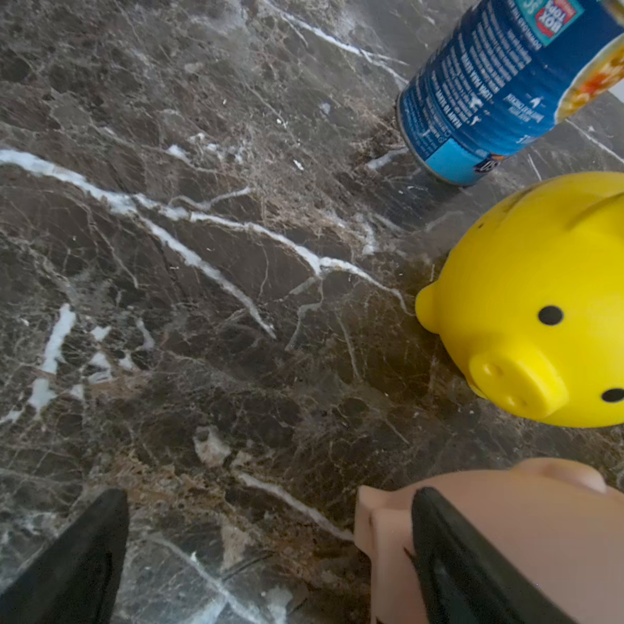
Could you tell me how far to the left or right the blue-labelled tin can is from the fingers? Right by 130 millimeters.
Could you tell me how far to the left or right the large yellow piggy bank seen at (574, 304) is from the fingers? Right by 112 millimeters.
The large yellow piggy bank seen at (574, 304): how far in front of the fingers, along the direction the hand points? 52 millimeters.
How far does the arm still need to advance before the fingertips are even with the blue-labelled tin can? 145 millimeters.
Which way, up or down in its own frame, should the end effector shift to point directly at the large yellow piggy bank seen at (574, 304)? Up.
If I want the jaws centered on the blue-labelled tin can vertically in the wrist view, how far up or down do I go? Up by 115 millimeters.
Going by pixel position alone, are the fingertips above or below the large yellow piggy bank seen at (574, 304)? Below.
